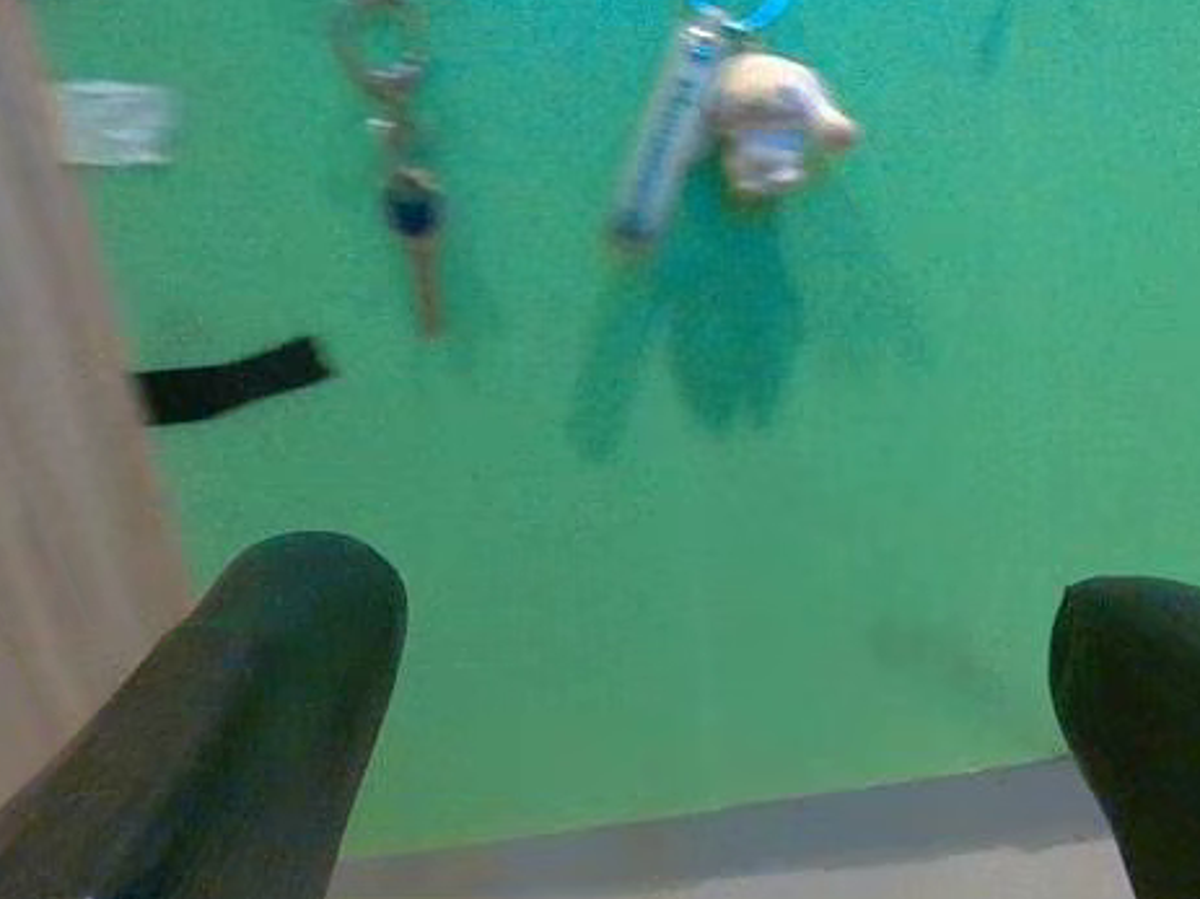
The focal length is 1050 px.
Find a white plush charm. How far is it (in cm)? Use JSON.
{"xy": [778, 115], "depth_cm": 27.4}
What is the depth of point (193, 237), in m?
0.27
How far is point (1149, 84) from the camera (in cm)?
29.3
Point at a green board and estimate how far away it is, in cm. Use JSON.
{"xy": [737, 514], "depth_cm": 31.8}
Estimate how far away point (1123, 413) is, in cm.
32.4
